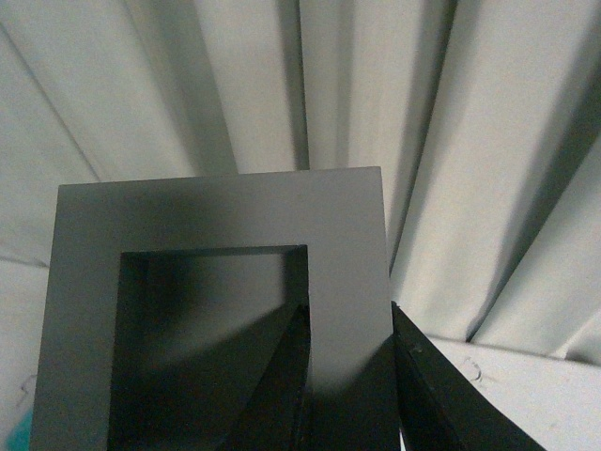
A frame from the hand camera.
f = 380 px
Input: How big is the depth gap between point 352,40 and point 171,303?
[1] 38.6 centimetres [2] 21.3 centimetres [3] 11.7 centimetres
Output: [3]
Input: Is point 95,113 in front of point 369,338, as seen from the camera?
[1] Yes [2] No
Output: [2]
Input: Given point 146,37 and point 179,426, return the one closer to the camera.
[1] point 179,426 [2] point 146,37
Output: [1]
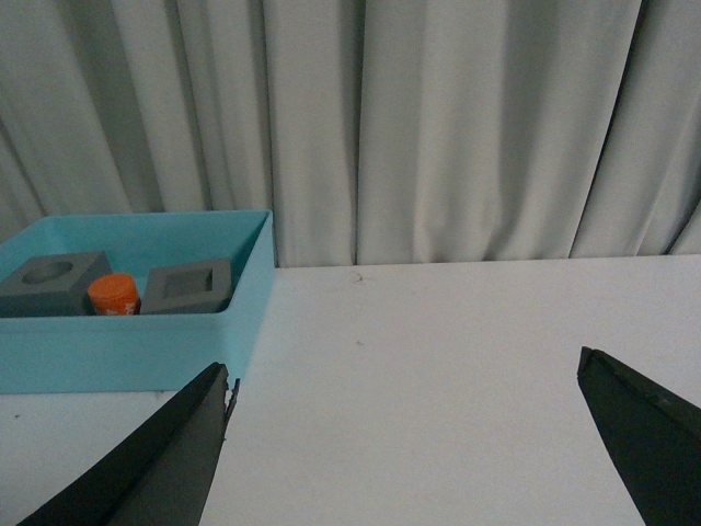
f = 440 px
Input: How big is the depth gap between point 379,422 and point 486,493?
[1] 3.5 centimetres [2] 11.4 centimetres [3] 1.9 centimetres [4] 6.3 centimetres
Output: [4]
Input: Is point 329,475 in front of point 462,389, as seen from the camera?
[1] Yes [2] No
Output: [1]
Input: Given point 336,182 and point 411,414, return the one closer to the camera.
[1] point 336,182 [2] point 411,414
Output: [2]
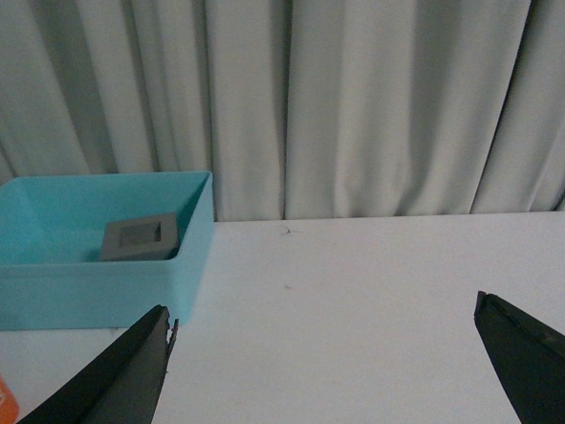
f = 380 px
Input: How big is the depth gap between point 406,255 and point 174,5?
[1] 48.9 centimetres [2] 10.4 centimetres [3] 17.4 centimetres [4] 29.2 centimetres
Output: [2]
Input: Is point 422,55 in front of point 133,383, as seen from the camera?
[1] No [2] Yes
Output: [1]
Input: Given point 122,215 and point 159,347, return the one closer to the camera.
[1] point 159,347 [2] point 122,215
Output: [1]
